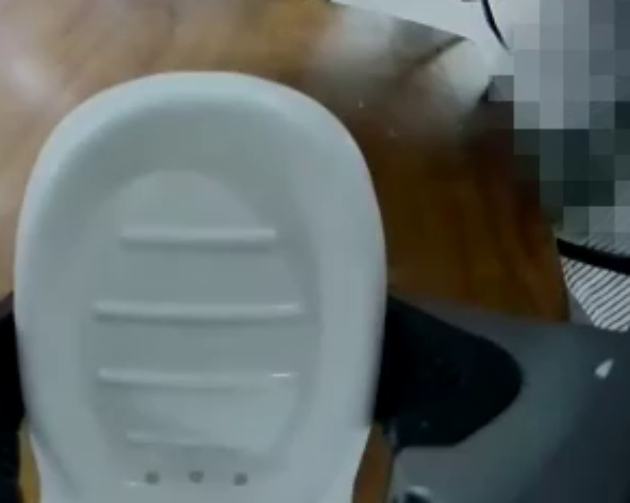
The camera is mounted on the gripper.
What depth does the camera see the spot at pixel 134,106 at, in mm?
roughly 64 mm
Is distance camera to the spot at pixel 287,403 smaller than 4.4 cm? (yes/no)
no
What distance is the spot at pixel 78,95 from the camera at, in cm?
roughly 13 cm
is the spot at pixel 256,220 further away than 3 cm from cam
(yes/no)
yes
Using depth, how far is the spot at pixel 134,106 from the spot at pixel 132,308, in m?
roughly 0.05 m
